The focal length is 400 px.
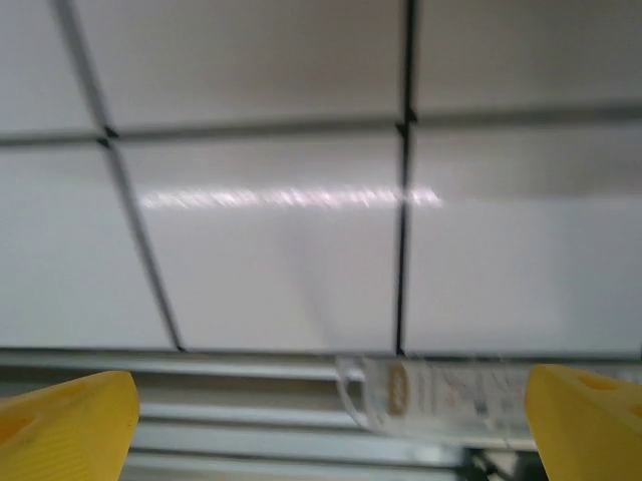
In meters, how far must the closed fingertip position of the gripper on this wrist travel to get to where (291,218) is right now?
0.067

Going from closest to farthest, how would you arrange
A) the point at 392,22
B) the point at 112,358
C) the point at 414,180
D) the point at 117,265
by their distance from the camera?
the point at 392,22, the point at 414,180, the point at 117,265, the point at 112,358

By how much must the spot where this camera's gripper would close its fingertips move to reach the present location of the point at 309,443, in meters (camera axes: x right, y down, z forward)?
(-0.008, 0.066, 0.107)

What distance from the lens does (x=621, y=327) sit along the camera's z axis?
154 mm

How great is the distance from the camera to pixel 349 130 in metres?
0.125

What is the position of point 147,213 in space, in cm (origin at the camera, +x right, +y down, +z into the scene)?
(-6.4, -1.1, 14.7)

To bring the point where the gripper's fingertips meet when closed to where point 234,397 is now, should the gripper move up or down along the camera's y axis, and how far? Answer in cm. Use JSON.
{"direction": "down", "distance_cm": 4.0}

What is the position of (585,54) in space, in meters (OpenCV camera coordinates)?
(0.073, -0.052, 0.108)

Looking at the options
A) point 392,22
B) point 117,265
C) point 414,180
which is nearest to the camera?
point 392,22

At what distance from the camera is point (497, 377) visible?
0.171 metres

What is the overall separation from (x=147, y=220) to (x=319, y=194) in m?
0.066

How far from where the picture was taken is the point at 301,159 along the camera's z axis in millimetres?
131

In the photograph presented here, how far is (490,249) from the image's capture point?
142 millimetres

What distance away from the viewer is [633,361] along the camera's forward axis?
0.534ft

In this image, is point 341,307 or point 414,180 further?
point 341,307

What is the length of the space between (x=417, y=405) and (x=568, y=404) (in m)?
0.107

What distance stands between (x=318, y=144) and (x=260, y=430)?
0.486 ft

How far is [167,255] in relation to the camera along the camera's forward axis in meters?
0.155

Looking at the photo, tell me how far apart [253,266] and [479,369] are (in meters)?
0.107

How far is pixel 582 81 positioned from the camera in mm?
112

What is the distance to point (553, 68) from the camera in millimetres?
111

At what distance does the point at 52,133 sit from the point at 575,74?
0.165 meters

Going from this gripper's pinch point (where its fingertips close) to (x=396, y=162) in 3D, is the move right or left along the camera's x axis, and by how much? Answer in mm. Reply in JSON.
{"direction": "right", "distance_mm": 23}

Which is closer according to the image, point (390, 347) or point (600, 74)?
point (600, 74)

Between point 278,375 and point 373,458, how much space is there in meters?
0.072

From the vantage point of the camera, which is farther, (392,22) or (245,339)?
(245,339)

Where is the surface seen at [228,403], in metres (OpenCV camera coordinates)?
(-0.045, 0.078, 0.193)
